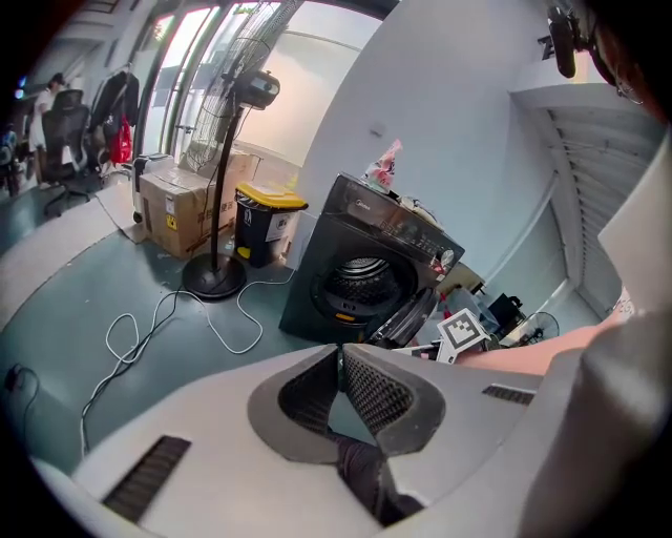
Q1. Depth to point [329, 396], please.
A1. 9.3 centimetres

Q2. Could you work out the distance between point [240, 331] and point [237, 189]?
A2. 83.8 centimetres

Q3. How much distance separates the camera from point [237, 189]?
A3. 83.0 centimetres

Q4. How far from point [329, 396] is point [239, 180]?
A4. 144.0 centimetres

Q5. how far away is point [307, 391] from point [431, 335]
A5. 132.5 centimetres

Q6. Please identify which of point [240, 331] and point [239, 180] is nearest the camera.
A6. Point [240, 331]

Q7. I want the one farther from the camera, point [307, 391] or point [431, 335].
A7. Point [431, 335]

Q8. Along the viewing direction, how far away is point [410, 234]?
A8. 49.9 centimetres

